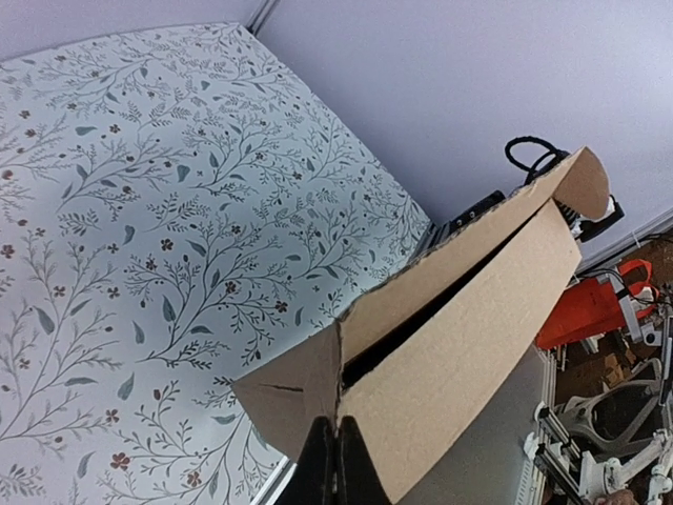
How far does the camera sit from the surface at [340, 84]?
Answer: About 825 millimetres.
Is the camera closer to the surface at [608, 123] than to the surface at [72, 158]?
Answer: No.
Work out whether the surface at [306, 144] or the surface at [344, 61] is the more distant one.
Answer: The surface at [344, 61].
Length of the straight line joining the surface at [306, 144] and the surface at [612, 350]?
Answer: About 3168 millimetres.
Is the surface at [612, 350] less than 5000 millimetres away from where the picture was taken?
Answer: Yes.
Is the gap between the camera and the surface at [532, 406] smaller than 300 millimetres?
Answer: No.
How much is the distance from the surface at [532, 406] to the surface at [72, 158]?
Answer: About 1033 millimetres.
